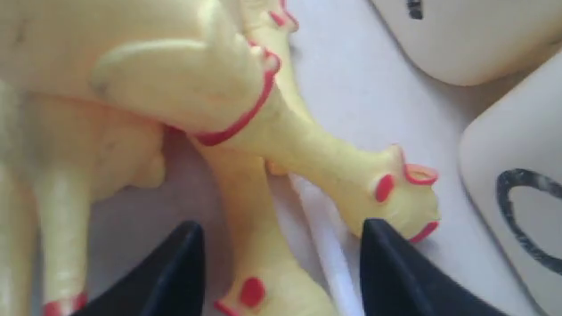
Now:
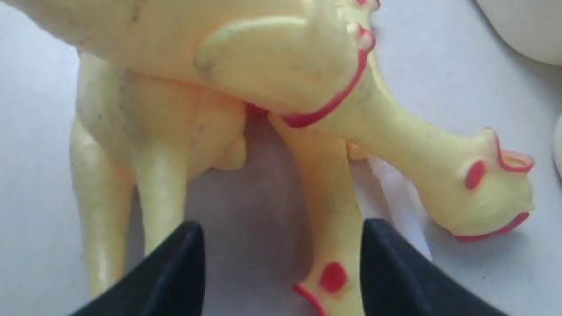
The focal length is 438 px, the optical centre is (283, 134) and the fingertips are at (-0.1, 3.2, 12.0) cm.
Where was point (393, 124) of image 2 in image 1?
[303, 142]
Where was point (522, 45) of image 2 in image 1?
[429, 68]
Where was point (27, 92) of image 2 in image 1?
out of view
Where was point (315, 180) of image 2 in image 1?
[233, 196]
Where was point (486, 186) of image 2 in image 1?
[395, 198]
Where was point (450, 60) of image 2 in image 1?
[365, 81]
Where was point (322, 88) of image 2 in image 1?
[228, 108]
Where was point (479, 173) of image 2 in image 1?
[388, 186]
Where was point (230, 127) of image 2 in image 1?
[145, 146]
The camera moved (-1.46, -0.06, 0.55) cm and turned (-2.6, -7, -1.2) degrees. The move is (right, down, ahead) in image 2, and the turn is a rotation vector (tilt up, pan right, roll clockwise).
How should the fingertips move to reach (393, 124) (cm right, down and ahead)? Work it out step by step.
Same point in image 1: (303, 142)
Lens distortion: small
Without the rotation = (303, 142) rotated by (2.6, 7, 1.2) degrees = (357, 123)
Parallax in x = 357 - 393 = -36 px
Pixels from centre = 357 - 283 = 74 px
Depth = (focal length · move right - pixels from centre · move ahead) / parallax = (438 · (-1.46) - 74 · 0.55) / (-36) = (-639.48 - 40.7) / (-36) = -680.18 / (-36) = 18.9 cm
Right of the camera = (x - centre x) · depth / focal length = (393 - 283) · 18.9 / 438 = 4.7 cm
Down from the camera = (y - centre y) · depth / focal length = (124 - 134) · 18.9 / 438 = -0.4 cm
From the fingertips = (right, down, depth) - fingertips = (4.7, -0.4, 18.9) - (-0.1, 3.2, 12.0) = (4.8, -3.6, 6.9) cm
Would closing now pinch that exact spot? no
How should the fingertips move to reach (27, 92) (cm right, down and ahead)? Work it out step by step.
Same point in image 1: out of view, so can't triangulate
Depth by eye ≈ 25.7 cm
Right of the camera = (x - centre x) · depth / focal length = (27 - 283) · 25.7 / 438 = -15.0 cm
Down from the camera = (y - centre y) · depth / focal length = (92 - 134) · 25.7 / 438 = -2.5 cm
From the fingertips = (right, down, depth) - fingertips = (-15.0, -2.5, 25.7) - (-0.1, 3.2, 12.0) = (-14.9, -5.7, 13.7) cm
Would closing now pinch that exact spot? no
